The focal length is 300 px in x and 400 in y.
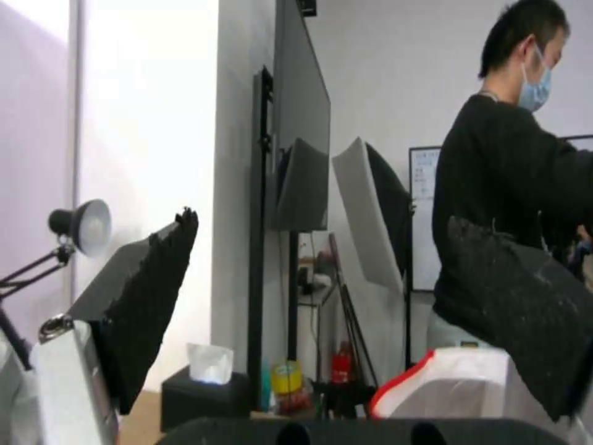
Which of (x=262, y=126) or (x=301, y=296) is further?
(x=301, y=296)

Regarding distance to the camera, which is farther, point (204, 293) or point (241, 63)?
point (241, 63)

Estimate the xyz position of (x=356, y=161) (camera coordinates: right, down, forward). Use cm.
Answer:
(34.9, -27.2, 176.4)

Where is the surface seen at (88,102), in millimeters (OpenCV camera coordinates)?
(-763, -331, 1088)

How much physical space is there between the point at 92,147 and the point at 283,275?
0.870 meters

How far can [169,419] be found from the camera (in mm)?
757

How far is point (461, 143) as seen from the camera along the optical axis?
94.5 cm

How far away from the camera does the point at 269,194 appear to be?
90.3cm

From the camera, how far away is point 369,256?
202.7 centimetres

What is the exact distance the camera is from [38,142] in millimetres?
1102

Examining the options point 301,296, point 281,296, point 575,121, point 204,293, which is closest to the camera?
point 204,293

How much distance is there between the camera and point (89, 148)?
1.086m

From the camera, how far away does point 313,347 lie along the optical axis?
207.7 centimetres

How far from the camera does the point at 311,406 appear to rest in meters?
1.150

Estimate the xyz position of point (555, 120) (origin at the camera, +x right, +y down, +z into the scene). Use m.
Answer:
(2.257, -0.670, 2.579)

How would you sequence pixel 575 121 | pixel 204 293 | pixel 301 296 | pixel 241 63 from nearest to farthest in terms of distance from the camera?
pixel 204 293, pixel 241 63, pixel 301 296, pixel 575 121

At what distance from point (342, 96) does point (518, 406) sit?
3127 mm

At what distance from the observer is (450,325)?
103.0 cm

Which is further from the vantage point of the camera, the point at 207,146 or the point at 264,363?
the point at 264,363

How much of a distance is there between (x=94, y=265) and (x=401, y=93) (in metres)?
2.920

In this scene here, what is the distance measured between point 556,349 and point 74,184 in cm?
134.9

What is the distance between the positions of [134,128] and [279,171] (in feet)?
1.777

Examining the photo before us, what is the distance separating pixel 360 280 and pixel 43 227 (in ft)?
9.024
